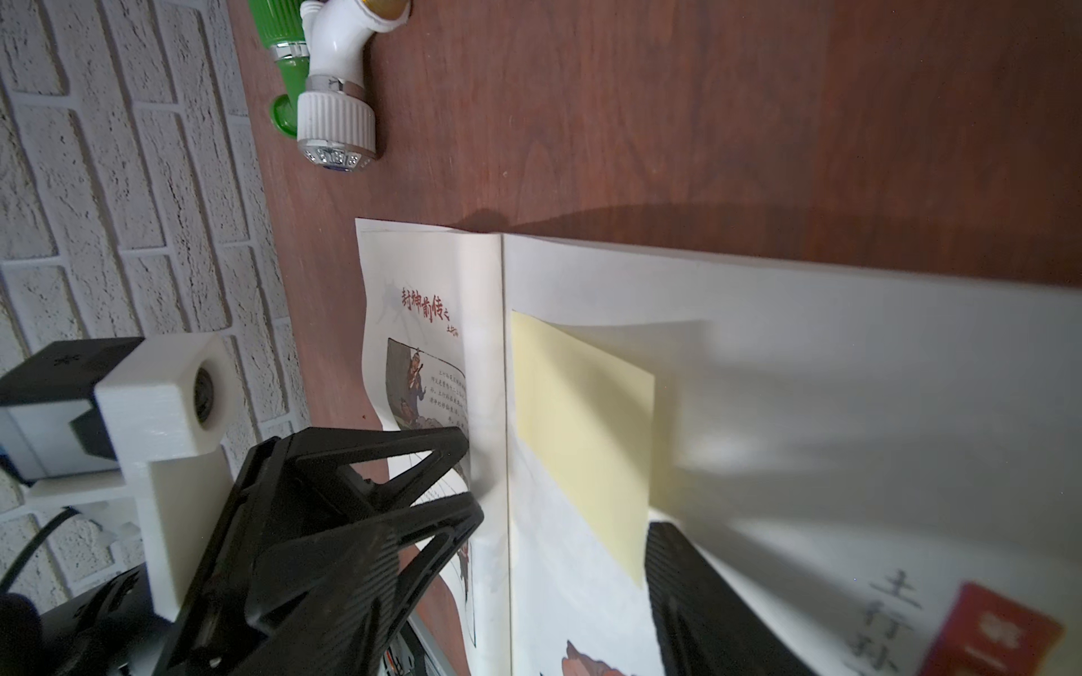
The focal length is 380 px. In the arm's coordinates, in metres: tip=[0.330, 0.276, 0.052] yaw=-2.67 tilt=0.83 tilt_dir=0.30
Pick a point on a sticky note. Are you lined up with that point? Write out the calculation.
Sticky note: at (584, 397)
Going straight down, the gripper lands at: (625, 470)
Gap right in the image ≈ -0.017 m
Gap up in the image ≈ 0.018 m
Image right, in the arm's axes = (cos(yaw), sin(yaw)) = (cos(-2.67), sin(-2.67)) = (-0.891, -0.454)
Image up, in the arm's axes = (-sin(yaw), cos(yaw)) = (0.454, -0.891)
Move = gap right * image right + gap up * image up = -0.017 * (-0.891, -0.454) + 0.018 * (0.454, -0.891) = (0.023, -0.008) m
New position = tip + move = (0.330, 0.276) + (0.023, -0.008) = (0.353, 0.268) m
Distance to move = sqrt(0.023^2 + (-0.008)^2) = 0.024 m
Lined up (within 0.02 m)? 0.024 >= 0.02, so no
